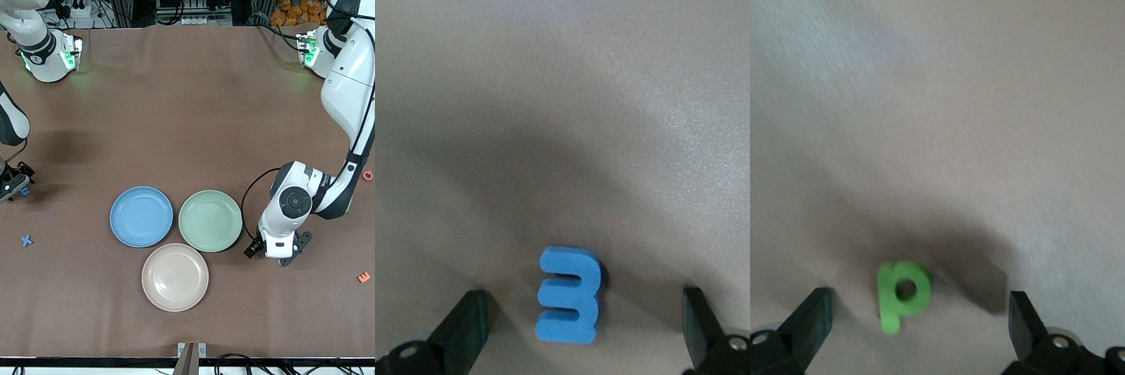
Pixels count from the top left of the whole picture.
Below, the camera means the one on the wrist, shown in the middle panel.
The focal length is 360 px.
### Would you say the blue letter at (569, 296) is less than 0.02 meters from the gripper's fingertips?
No

